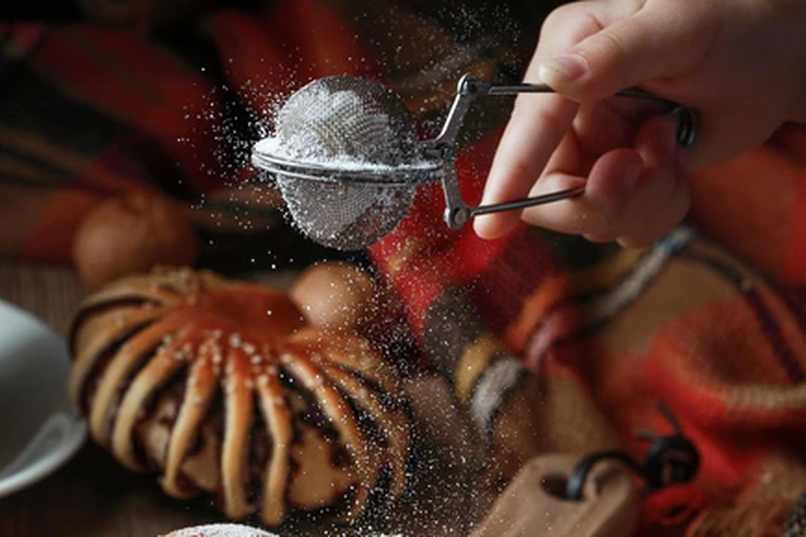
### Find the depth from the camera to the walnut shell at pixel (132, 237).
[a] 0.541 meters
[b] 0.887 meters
[b] 0.887 meters

